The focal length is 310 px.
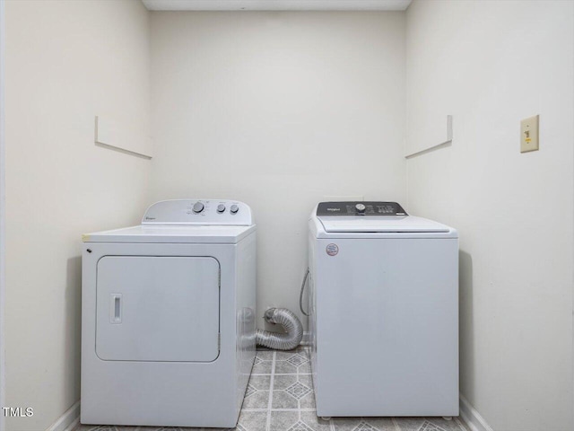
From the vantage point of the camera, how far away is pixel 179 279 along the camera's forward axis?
1273mm

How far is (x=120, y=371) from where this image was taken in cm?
127

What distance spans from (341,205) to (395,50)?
1156 millimetres

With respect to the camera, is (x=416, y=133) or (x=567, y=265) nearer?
(x=567, y=265)

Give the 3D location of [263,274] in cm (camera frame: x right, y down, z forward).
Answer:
(-16, 40, 213)

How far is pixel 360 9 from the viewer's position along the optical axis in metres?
2.09

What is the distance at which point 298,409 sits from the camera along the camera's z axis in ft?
4.65

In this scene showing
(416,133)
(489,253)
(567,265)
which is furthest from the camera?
(416,133)

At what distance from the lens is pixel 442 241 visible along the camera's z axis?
130cm

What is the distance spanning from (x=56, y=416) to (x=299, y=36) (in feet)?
7.90

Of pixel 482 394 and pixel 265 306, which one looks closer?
pixel 482 394

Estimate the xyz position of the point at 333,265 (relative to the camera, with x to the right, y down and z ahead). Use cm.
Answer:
(19, 21, 130)

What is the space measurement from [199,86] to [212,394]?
1840mm

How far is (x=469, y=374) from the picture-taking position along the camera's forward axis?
135cm

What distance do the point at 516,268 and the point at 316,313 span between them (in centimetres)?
77

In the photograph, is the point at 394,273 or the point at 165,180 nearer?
the point at 394,273

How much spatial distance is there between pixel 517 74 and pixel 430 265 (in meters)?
0.75

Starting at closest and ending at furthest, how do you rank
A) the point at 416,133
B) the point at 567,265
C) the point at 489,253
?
the point at 567,265 → the point at 489,253 → the point at 416,133

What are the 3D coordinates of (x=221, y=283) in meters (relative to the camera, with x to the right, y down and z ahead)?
(-0.27, 0.28, 1.27)

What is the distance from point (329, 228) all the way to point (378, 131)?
1107 millimetres

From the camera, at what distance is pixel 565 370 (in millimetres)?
890

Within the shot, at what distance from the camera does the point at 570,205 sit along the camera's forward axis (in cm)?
88

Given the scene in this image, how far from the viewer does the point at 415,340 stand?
1.30 meters
